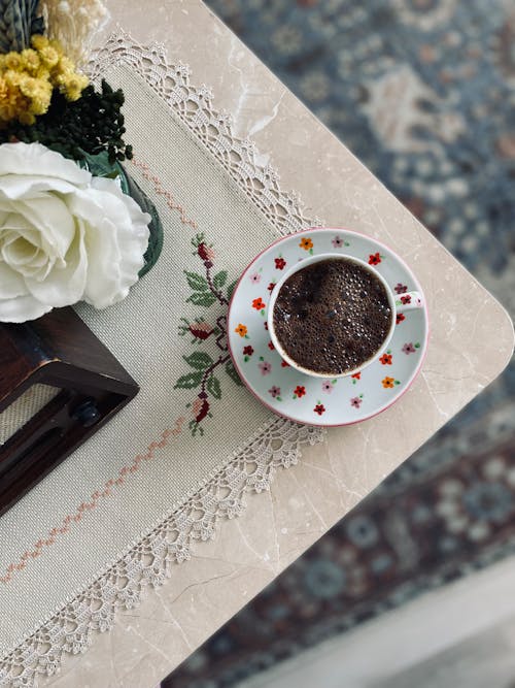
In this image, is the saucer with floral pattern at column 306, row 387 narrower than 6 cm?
No.
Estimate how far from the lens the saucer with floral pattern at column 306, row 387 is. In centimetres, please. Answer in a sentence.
I'd estimate 64.8 cm.
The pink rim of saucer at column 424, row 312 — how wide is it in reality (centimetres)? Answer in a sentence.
My estimate is 11.6 cm.
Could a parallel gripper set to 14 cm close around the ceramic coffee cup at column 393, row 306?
Yes.
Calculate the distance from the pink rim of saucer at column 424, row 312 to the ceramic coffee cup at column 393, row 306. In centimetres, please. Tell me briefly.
Looks like 3.6 cm.
